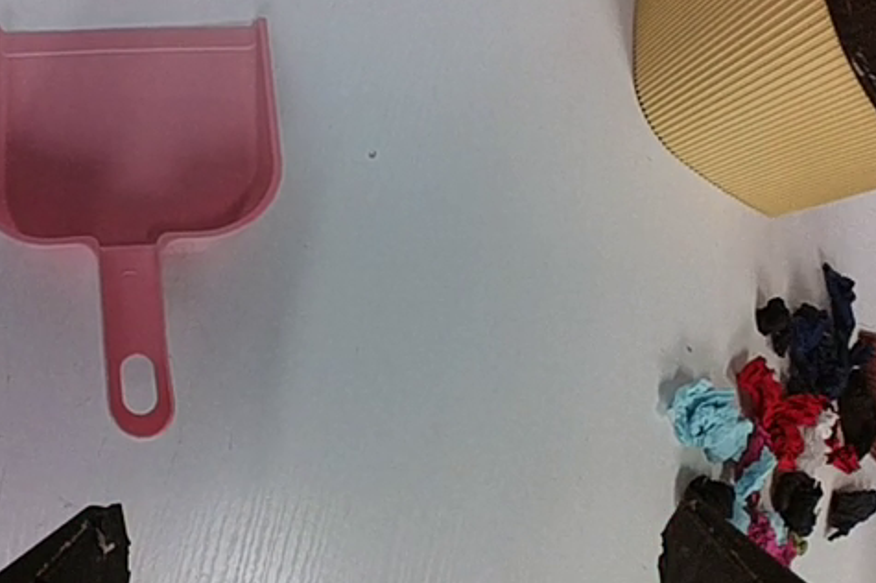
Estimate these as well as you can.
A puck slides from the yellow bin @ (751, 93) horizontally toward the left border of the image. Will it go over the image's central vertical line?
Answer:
Yes.
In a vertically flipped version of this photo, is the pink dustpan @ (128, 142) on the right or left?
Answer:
Left.
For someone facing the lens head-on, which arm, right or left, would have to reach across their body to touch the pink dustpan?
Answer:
Left.
